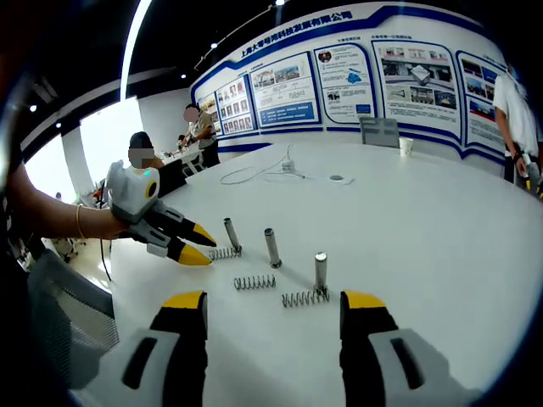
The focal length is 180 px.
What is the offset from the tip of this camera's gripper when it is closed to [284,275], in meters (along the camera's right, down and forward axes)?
(0.009, 0.023, 0.095)

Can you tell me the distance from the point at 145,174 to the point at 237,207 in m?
0.249

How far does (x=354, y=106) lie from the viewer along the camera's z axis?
67.22 inches

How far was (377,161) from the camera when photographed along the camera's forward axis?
58.8 centimetres

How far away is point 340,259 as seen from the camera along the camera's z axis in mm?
225

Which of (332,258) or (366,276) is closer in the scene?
(366,276)

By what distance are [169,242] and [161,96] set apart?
5067mm

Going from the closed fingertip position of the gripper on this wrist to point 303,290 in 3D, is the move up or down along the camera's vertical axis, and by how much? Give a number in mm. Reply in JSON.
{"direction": "down", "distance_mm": 34}

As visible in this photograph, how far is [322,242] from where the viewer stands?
0.866 feet

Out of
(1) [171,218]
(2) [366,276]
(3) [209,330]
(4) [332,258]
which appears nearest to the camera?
(3) [209,330]

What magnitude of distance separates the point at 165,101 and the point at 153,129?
0.824 m

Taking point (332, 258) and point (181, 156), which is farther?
point (181, 156)

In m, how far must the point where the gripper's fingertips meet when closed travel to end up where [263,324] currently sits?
0.071

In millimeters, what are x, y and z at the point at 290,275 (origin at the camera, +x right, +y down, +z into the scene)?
(20, 85, 218)

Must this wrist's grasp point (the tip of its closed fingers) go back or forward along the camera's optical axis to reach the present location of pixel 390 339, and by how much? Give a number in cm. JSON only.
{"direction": "back", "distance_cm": 8.5}

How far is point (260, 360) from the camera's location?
12.3cm

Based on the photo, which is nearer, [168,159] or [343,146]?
[343,146]

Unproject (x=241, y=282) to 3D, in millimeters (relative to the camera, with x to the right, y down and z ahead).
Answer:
(-44, 96, 217)

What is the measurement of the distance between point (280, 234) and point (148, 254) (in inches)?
10.83

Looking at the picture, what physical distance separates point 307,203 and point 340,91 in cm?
206.8

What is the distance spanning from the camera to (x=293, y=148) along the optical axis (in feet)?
3.201

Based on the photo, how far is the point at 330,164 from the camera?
1.981 ft

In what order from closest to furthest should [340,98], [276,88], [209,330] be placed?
[209,330]
[340,98]
[276,88]

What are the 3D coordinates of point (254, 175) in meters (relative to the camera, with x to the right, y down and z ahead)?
(-0.072, -0.119, 0.614)

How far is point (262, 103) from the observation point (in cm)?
255.2

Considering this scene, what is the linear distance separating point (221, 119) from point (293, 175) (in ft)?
12.031

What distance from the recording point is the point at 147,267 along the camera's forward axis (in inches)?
10.26
